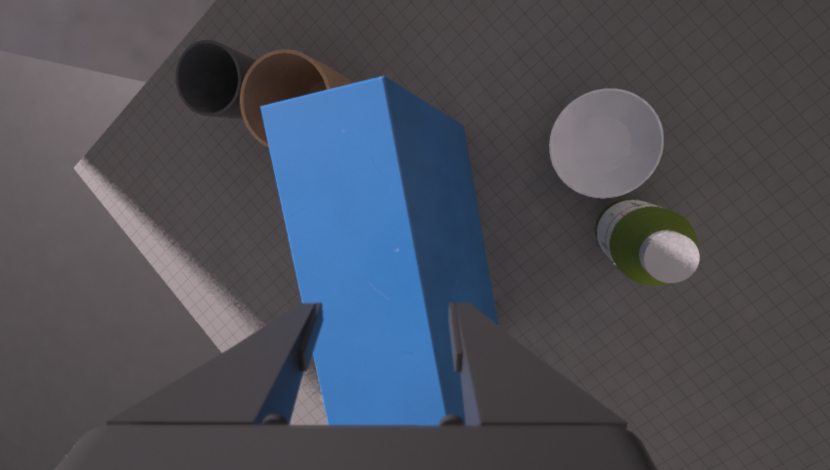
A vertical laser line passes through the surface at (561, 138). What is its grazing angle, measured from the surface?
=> 40°
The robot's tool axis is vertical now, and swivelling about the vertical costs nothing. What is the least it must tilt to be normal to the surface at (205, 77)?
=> 88°
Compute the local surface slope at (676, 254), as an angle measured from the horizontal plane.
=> 0°
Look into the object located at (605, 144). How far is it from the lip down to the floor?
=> 1 in
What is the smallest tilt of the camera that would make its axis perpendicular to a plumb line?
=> 75°
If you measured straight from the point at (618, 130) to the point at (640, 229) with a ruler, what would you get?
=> 5 in
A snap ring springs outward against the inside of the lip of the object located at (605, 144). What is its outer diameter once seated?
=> 3 in
